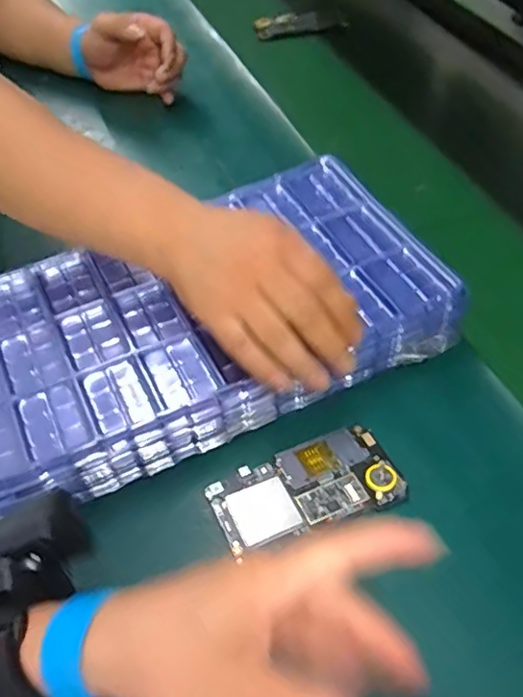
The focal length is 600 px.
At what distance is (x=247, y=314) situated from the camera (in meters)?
0.40

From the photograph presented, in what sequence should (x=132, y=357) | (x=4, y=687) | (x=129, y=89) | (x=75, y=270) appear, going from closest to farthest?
(x=4, y=687) < (x=132, y=357) < (x=75, y=270) < (x=129, y=89)

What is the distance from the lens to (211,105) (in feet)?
2.58

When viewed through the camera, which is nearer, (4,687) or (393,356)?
(4,687)

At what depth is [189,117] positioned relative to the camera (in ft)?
2.56

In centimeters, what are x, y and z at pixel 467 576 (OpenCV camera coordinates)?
(14.2, 15.8, 40.3)

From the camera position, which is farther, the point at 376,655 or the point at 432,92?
the point at 432,92

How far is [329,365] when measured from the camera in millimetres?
413

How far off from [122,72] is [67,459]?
588 millimetres

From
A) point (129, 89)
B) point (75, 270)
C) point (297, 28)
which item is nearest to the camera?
point (75, 270)

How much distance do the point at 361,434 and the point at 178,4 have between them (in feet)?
2.50

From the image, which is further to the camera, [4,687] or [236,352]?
[236,352]

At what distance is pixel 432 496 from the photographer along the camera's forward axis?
0.44 metres

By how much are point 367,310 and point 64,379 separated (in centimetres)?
23.0

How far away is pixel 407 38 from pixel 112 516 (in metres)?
0.90

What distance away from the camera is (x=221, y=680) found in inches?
8.49

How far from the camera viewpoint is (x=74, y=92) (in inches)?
33.77

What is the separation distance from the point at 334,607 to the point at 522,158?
73.9cm

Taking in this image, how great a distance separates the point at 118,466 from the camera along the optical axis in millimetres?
399

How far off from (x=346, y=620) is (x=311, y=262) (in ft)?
0.75

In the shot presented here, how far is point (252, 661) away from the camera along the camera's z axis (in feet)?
0.71

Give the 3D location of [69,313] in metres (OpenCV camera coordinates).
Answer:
(-0.152, -0.026, 0.476)

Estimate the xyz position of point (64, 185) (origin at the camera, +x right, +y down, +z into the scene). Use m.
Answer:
(-0.141, -0.115, 0.442)
